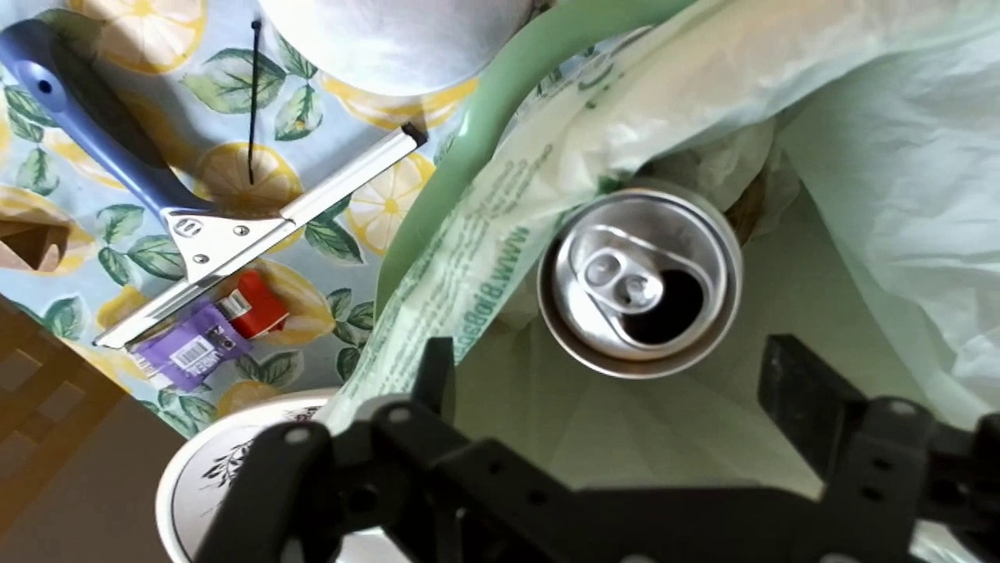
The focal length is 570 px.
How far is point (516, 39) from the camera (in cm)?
26.1
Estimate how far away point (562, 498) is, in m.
0.08
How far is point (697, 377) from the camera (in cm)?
29.1
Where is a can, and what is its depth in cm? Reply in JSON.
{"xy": [641, 267], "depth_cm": 14.9}
